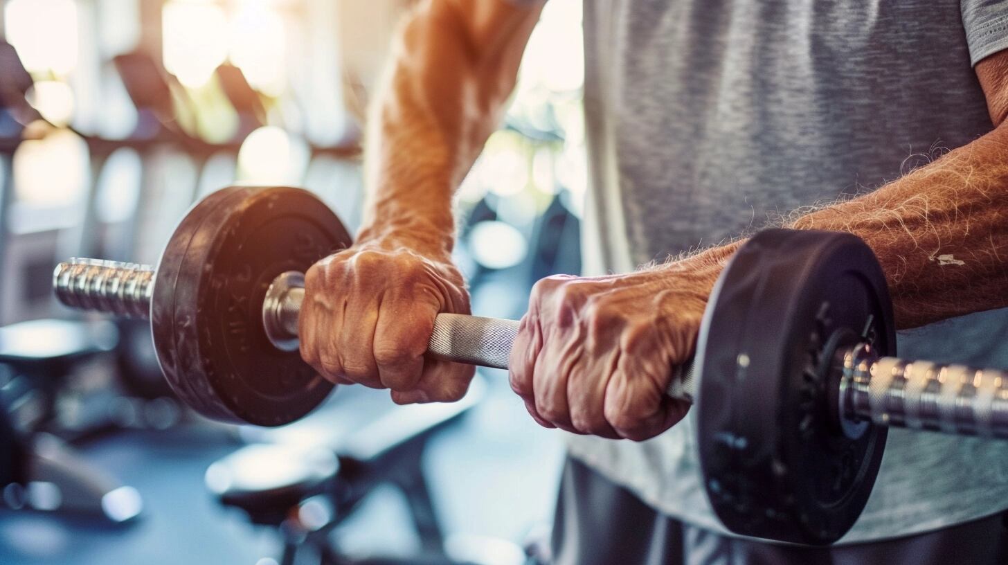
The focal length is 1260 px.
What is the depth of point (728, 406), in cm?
78.8
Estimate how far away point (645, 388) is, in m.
0.855
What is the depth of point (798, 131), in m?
1.163
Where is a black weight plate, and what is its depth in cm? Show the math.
Position in the image: (787, 384)
Opposite edges: (775, 539), (799, 233)
Span in the image = sqrt((799 - 775)^2 + (539 - 233)^2) = 307 px
Actual span ≈ 19.5 cm
Depth = focal length * actual span / span in the image = 1260 * 19.5 / 307 = 80.0 cm
